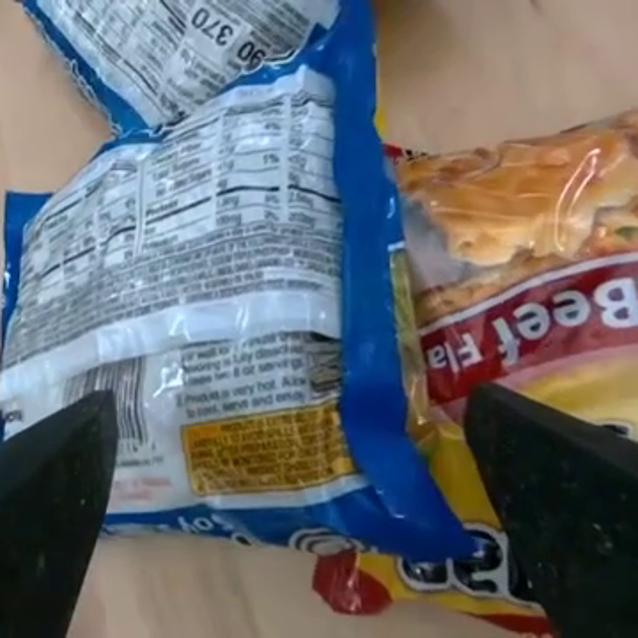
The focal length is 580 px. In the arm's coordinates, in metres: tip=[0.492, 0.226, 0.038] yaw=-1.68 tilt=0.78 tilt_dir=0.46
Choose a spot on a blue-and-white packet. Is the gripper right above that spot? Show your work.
Blue-and-white packet: at (211, 337)
Where the gripper would land: (304, 418)
Offset right in the image ≈ -0.015 m
Offset up in the image ≈ 0.015 m
Image right, in the arm's axes = (cos(yaw), sin(yaw)) = (cos(-1.68), sin(-1.68)) = (-0.109, -0.994)
Image up, in the arm's axes = (-sin(yaw), cos(yaw)) = (0.994, -0.109)
Move = offset right × image right + offset up × image up = -0.015 × (-0.109, -0.994) + 0.015 × (0.994, -0.109) = (0.017, 0.013) m
Goal = tip + move = (0.492, 0.226) + (0.017, 0.013) = (0.509, 0.239) m
Distance to move = √(0.017² + 0.013²) = 0.021 m
Lined up (within 0.02 m)? 0.021 ≥ 0.02, so no
